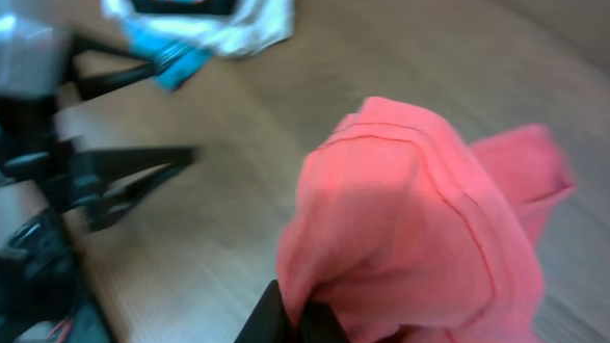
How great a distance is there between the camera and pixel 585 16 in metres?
0.464

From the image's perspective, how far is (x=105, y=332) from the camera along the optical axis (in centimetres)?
45.0

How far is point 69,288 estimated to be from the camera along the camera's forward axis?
452mm

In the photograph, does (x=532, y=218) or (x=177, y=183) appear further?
(x=177, y=183)

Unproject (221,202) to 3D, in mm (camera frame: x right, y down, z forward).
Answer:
(-123, 45, 494)

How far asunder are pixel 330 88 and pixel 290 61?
0.281 feet

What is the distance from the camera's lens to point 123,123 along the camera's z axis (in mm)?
568

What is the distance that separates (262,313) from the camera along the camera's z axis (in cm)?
7.1

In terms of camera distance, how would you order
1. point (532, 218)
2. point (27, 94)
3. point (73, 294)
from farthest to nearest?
point (73, 294) > point (532, 218) > point (27, 94)

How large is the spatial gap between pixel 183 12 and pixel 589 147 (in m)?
0.582

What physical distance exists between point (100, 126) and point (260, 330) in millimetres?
629

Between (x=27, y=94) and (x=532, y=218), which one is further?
(x=532, y=218)

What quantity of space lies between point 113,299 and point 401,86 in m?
0.525

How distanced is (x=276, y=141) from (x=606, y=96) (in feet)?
1.432

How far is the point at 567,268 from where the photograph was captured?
395 mm

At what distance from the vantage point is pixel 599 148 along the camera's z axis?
1.405 feet

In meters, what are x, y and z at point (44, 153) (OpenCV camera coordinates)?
(-0.168, -0.012, 0.209)

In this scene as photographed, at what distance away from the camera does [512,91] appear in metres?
0.468

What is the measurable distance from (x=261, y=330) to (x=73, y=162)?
0.208 meters

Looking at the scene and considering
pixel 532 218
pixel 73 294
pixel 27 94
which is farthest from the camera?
pixel 73 294

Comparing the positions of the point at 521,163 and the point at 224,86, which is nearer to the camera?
the point at 521,163

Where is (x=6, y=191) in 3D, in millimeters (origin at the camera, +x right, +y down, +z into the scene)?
(-527, 36, 570)

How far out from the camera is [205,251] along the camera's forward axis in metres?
0.477
